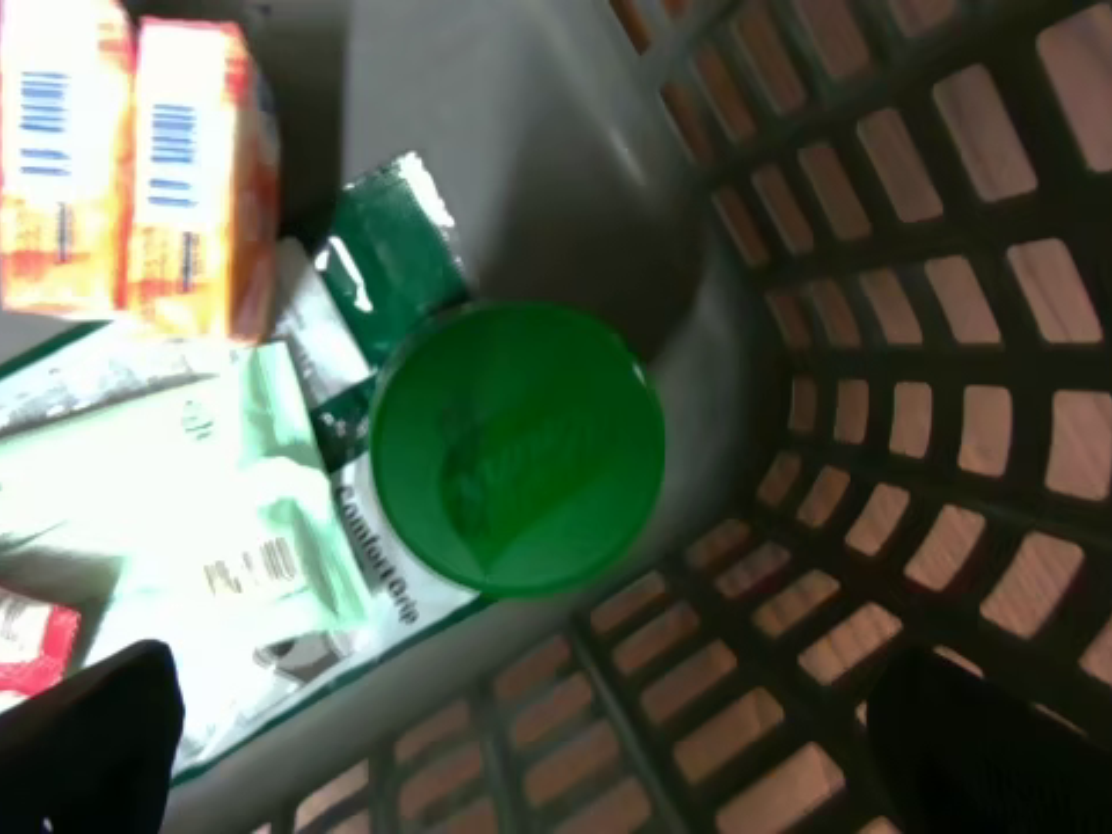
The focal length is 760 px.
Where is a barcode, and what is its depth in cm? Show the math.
Pixel: (262, 568)
Edges: (210, 584), (293, 556)
Size in the image = √((293 - 210)² + (584 - 556)²) = 88 px
Actual size ≈ 2.4 cm
Distance from the camera = focal length × actual size / size in the image = 760 × 2.4 / 88 = 20.7 cm
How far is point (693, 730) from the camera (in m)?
0.17
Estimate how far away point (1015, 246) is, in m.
0.15
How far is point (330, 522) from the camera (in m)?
0.22
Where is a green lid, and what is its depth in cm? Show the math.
Pixel: (520, 427)
Edges: (371, 449), (663, 449)
Size in the image = 663 - 371 = 292 px
Actual size ≈ 6.1 cm
Distance from the camera = focal length × actual size / size in the image = 760 × 6.1 / 292 = 15.9 cm
